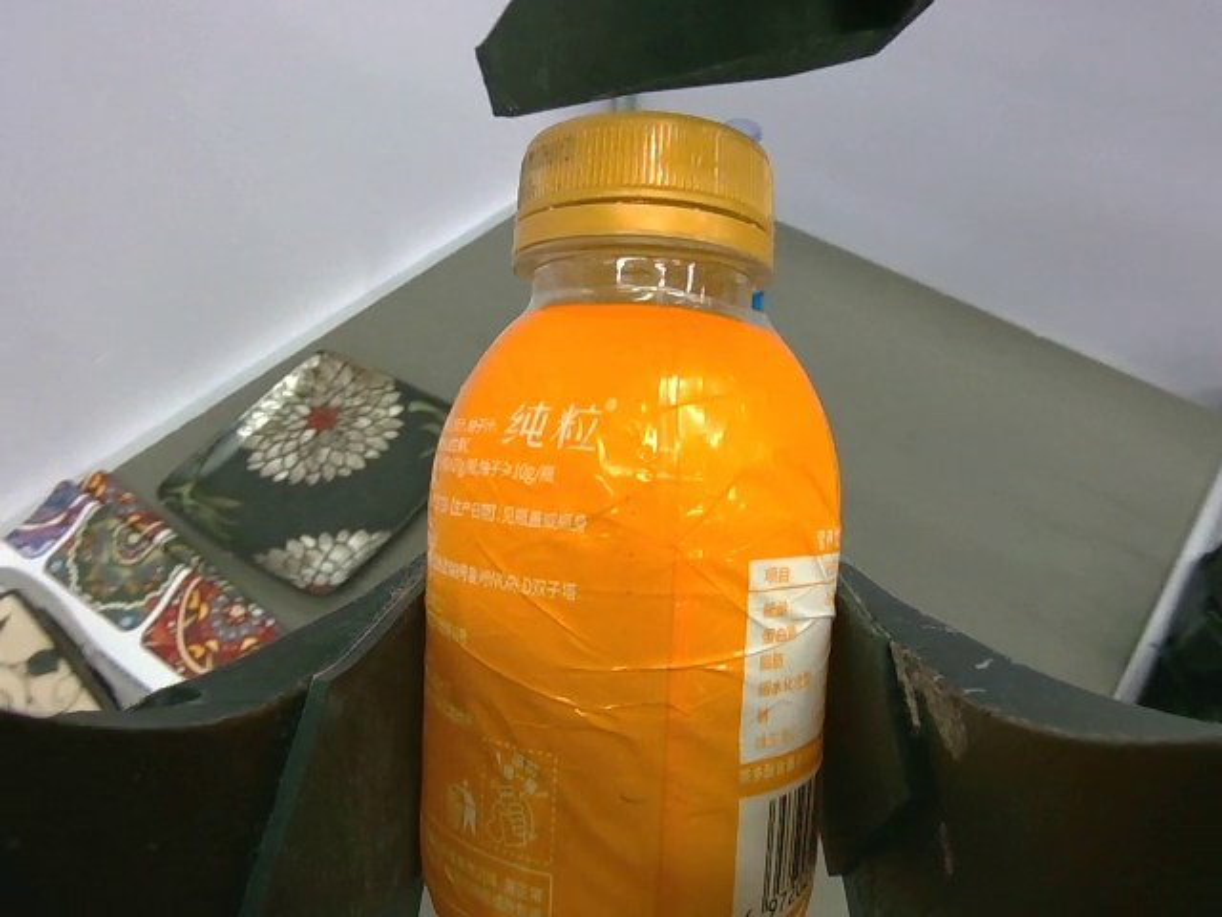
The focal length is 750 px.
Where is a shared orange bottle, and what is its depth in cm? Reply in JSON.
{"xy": [634, 507], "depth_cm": 8.7}
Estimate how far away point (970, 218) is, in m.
0.711
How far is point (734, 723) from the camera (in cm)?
6.3
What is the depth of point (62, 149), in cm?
51.7
